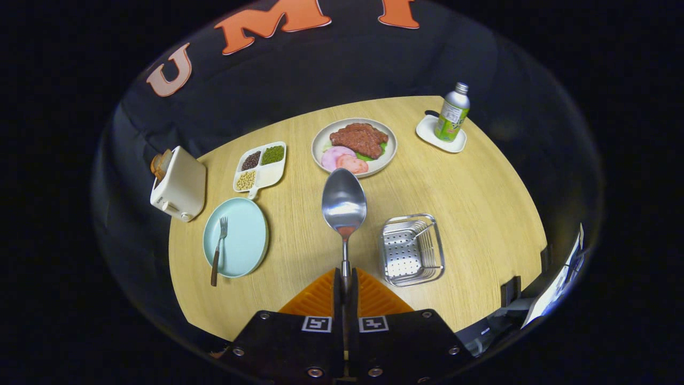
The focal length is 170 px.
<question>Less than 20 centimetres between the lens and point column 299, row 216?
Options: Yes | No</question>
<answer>No</answer>
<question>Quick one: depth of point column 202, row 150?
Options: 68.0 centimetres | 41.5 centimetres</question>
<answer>68.0 centimetres</answer>
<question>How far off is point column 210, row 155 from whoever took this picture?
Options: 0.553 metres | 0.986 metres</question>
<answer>0.553 metres</answer>
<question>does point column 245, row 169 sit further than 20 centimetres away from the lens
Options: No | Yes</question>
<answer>Yes</answer>
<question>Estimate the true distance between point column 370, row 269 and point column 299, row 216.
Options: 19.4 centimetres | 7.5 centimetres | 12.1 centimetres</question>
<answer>19.4 centimetres</answer>
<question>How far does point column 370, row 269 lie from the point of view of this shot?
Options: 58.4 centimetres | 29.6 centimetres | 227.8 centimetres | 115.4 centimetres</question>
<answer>29.6 centimetres</answer>
